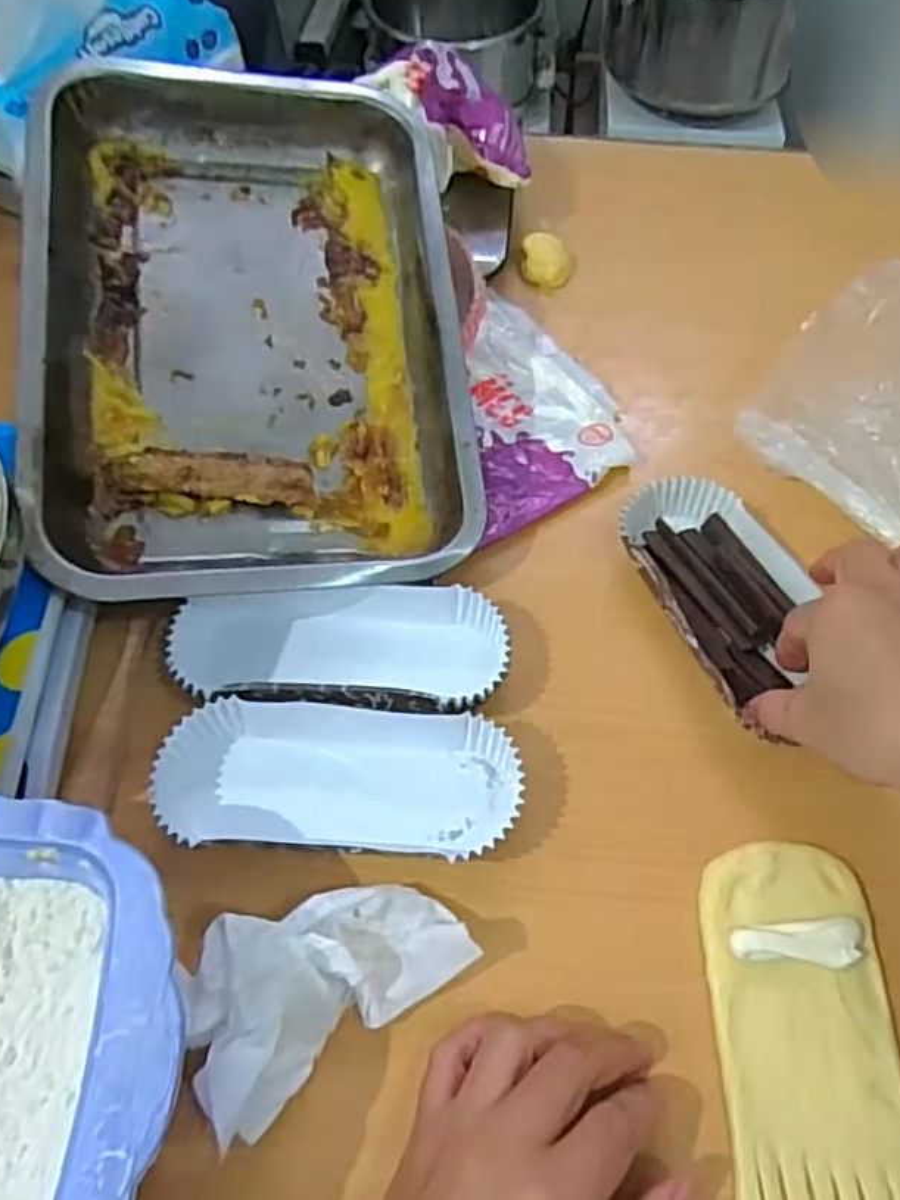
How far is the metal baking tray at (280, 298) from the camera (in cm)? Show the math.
Endpoints: (245, 72), (245, 592)
True size ~ 27.1 cm
Apparent size = 592 - 72 = 520 px
Focal length ~ 860 px
Depth = focal length * true size / apparent size = 860 * 27.1 / 520 = 44.8 cm
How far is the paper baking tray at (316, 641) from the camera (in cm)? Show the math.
Endpoints: (165, 649), (509, 649)
True size ~ 15.9 cm
Apparent size = 509 - 165 = 344 px
Depth = focal length * true size / apparent size = 860 * 15.9 / 344 = 39.8 cm
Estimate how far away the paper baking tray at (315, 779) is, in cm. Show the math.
Endpoints: (152, 768), (524, 789)
True size ~ 16.1 cm
Apparent size = sqrt((524 - 152)**2 + (789 - 768)**2) = 373 px
Depth = focal length * true size / apparent size = 860 * 16.1 / 373 = 37.1 cm
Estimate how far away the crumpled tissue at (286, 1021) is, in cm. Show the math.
Endpoints: (197, 1102), (439, 901)
True size ~ 11.7 cm
Apparent size = sqrt((439 - 197)**2 + (1102 - 901)**2) = 315 px
Depth = focal length * true size / apparent size = 860 * 11.7 / 315 = 31.9 cm
